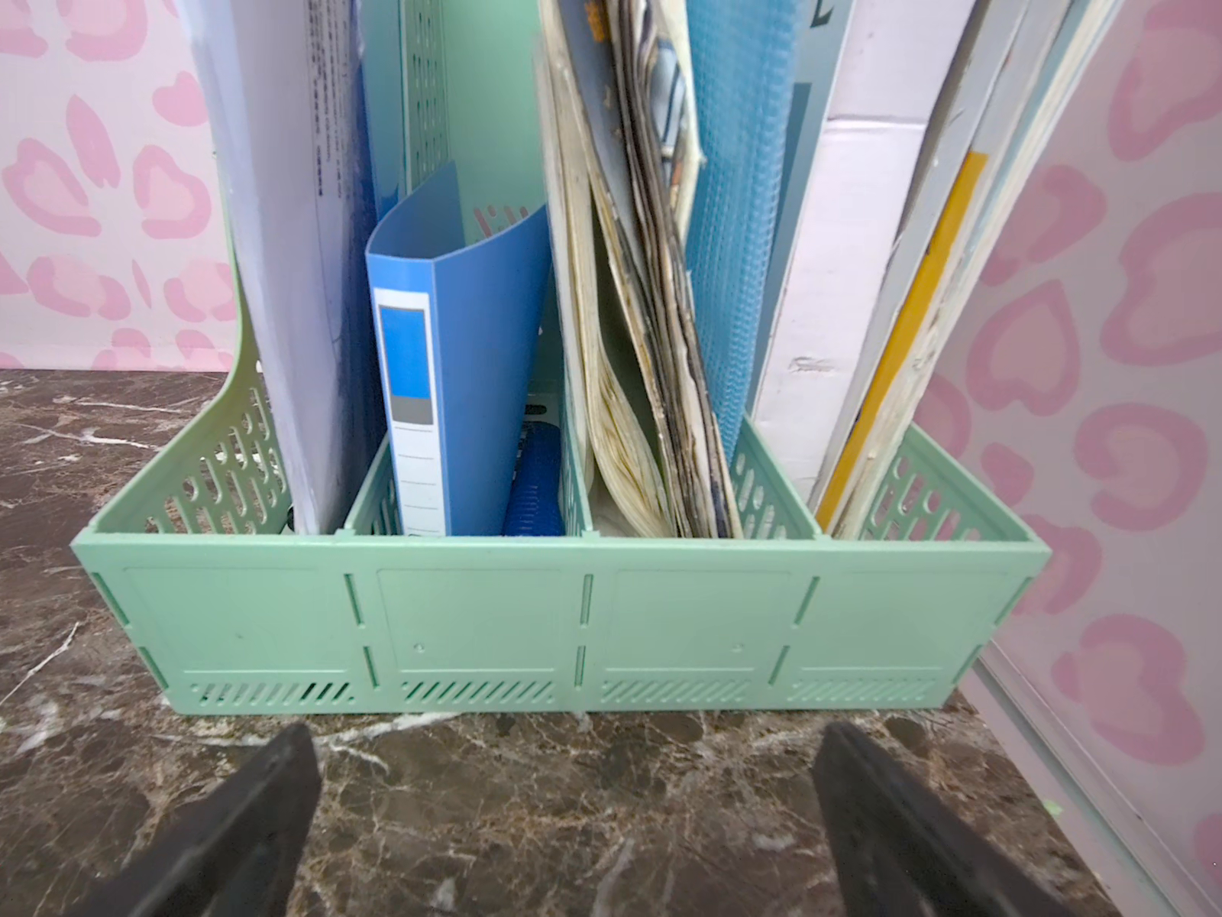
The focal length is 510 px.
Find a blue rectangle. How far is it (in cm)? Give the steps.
Position in the image: (405, 335)
Edge pixels: (402, 309), (409, 397)
Size in pixels = √((409 − 402)² + (397 − 309)²) = 88 px
Physical size ≈ 2.5 cm
Distance from the camera = focal length × physical size / size in pixels = 510 × 2.5 / 88 = 14.5 cm
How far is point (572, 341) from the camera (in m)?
0.19
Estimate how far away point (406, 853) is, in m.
0.18
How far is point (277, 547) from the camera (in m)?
0.16
